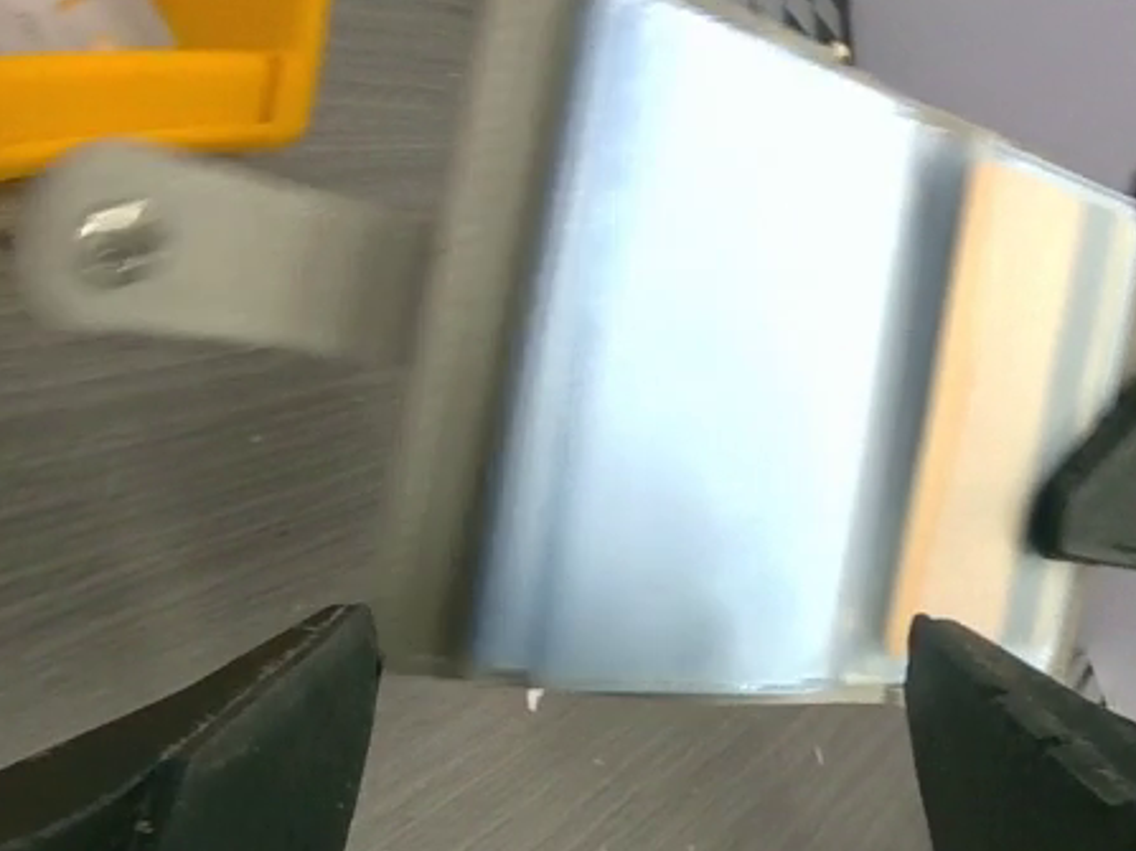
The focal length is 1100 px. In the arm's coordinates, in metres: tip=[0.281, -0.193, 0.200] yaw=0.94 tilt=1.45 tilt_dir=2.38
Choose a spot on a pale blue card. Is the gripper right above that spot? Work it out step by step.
Pale blue card: pixel (697, 395)
Where the gripper would land: (586, 646)
Gap right in the picture: about 0.001 m
Gap up in the picture: about 0.034 m
Picture right, in the arm's axes = (cos(yaw), sin(yaw)) = (cos(0.94), sin(0.94)) = (0.590, 0.808)
Picture up, in the arm's axes = (-sin(yaw), cos(yaw)) = (-0.808, 0.590)
Move = gap right * picture right + gap up * picture up = 0.001 * (0.590, 0.808) + 0.034 * (-0.808, 0.590) = (-0.027, 0.021) m
Goal = tip + move = (0.281, -0.193) + (-0.027, 0.021) = (0.254, -0.172) m
Distance to move = sqrt((-0.027)^2 + 0.021^2) = 0.034 m
Lined up (within 0.02 m)? 0.034 >= 0.02, so no
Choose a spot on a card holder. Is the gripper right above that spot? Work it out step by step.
Card holder: pixel (453, 341)
Where the gripper would land: (586, 646)
Gap right in the picture: about -0.034 m
Gap up in the picture: about 0.031 m
Picture right, in the arm's axes = (cos(yaw), sin(yaw)) = (cos(0.94), sin(0.94)) = (0.590, 0.808)
Picture up, in the arm's axes = (-sin(yaw), cos(yaw)) = (-0.808, 0.590)
Move = gap right * picture right + gap up * picture up = -0.034 * (0.590, 0.808) + 0.031 * (-0.808, 0.590) = (-0.045, -0.009) m
Goal = tip + move = (0.281, -0.193) + (-0.045, -0.009) = (0.236, -0.202) m
Distance to move = sqrt((-0.045)^2 + (-0.009)^2) = 0.046 m
Lined up (within 0.02 m)? 0.046 >= 0.02, so no
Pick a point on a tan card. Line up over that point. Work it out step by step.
Tan card: pixel (989, 395)
Where the gripper would land: (586, 646)
Gap right in the picture: about 0.060 m
Gap up in the picture: about 0.056 m
Picture right, in the arm's axes = (cos(yaw), sin(yaw)) = (cos(0.94), sin(0.94)) = (0.590, 0.808)
Picture up, in the arm's axes = (-sin(yaw), cos(yaw)) = (-0.808, 0.590)
Move = gap right * picture right + gap up * picture up = 0.060 * (0.590, 0.808) + 0.056 * (-0.808, 0.590) = (-0.010, 0.082) m
Goal = tip + move = (0.281, -0.193) + (-0.010, 0.082) = (0.271, -0.111) m
Distance to move = sqrt((-0.010)^2 + 0.082^2) = 0.083 m
Lined up before moving (within 0.02 m)? 0.083 >= 0.02, so no
